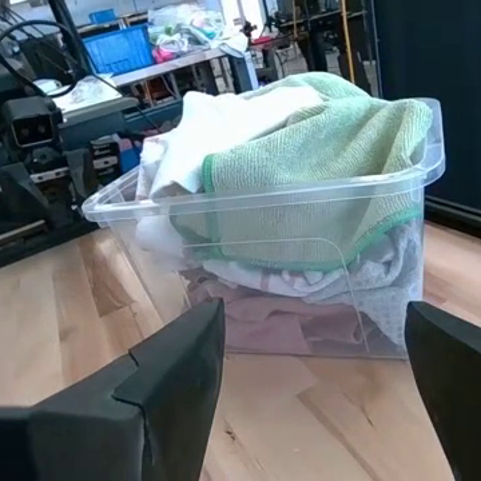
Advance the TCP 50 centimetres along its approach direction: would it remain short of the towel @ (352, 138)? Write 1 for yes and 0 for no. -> 0
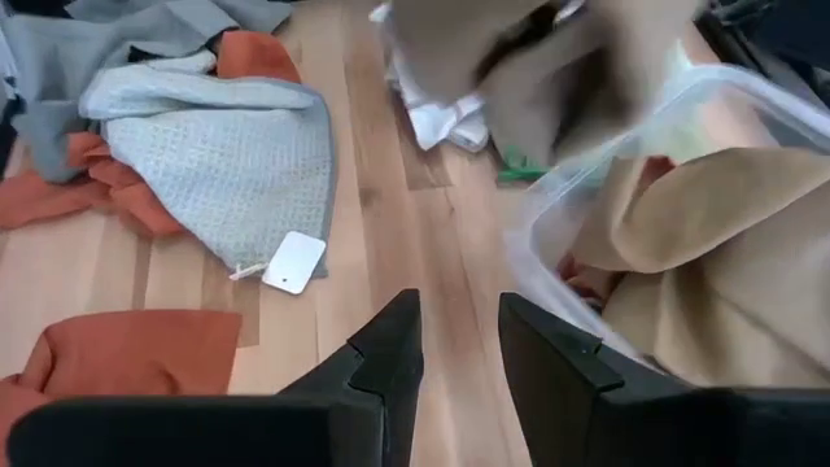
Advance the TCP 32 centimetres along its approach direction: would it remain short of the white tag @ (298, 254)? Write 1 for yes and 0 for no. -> 0
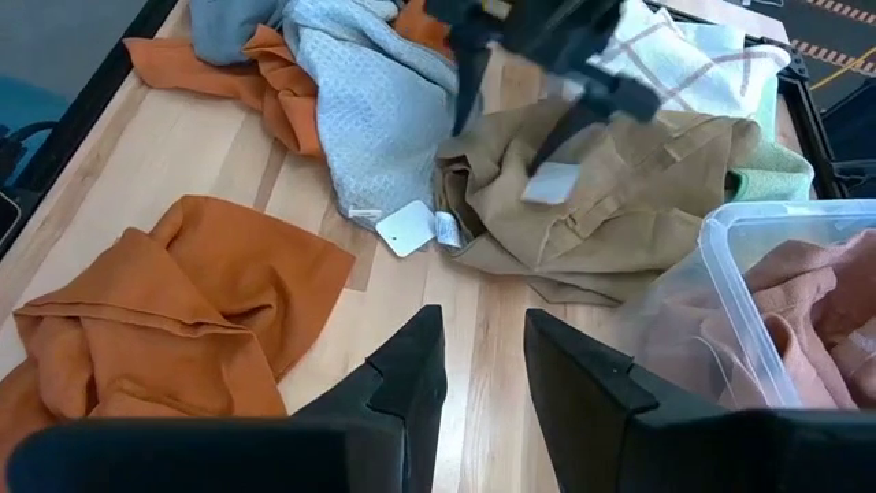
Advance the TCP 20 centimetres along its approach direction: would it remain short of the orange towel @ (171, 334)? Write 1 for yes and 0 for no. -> 0
